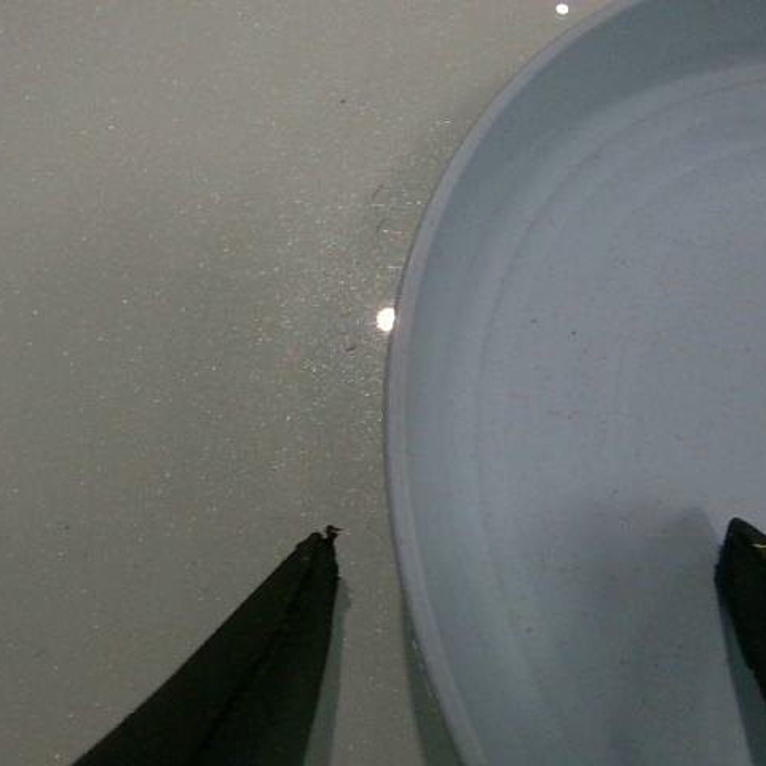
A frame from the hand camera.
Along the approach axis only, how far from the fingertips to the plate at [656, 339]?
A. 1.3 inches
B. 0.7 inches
A
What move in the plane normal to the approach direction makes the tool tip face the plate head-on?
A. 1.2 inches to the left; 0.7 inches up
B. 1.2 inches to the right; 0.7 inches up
B
